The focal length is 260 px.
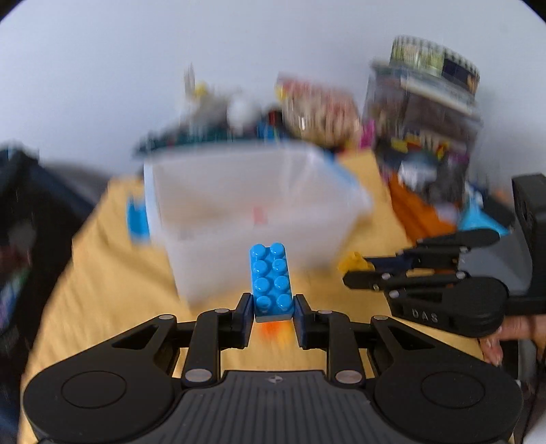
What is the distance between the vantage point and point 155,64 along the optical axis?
53.0cm

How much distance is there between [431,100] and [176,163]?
23.39 inches

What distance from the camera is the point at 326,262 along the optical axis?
0.38m

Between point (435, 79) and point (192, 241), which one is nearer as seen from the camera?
point (192, 241)

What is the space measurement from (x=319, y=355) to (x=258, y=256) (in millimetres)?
184

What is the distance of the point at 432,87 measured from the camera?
1.326ft

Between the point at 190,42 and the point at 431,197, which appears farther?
the point at 190,42

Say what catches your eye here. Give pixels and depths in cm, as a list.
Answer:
- translucent plastic bin (252, 212): 43.2 cm
- pale wall (102, 68): 48.7 cm
- blue latch (138, 222): 25.0 cm
- blue brick (272, 279): 14.3 cm

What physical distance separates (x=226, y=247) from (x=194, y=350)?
181 millimetres

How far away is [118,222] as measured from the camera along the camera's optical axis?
1.188ft

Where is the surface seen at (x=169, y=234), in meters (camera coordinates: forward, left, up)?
(0.206, 0.089, 0.008)

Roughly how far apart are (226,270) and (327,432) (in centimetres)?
24.4

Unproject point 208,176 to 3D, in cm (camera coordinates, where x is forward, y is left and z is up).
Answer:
(35.6, 9.3, 9.7)

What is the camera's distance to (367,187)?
52.0 centimetres

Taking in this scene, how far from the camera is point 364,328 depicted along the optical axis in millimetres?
91

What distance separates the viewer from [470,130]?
0.50 metres

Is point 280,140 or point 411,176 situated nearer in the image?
point 411,176

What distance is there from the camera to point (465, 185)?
0.45 meters
